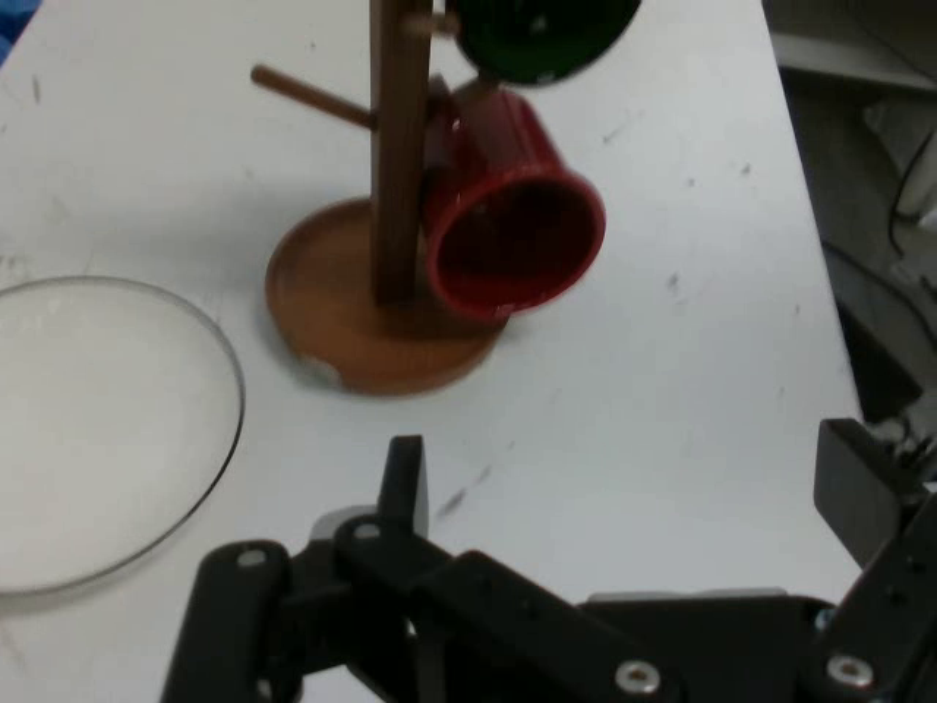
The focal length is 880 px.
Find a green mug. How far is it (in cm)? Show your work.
Pixel: (542, 35)
Edge pixels: (458, 43), (614, 43)
Size in pixels = 614 - 458 = 156 px
Actual size ≈ 6.9 cm
Depth = focal length * actual size / size in pixels = 880 * 6.9 / 156 = 38.9 cm
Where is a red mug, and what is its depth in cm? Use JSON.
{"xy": [513, 220], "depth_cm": 52.5}
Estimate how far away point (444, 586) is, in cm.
11.5
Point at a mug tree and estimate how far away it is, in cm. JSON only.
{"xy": [384, 220], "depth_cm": 45.9}
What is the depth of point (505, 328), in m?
0.54
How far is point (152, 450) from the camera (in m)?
0.46
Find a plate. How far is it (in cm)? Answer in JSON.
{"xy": [103, 425], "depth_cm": 46.4}
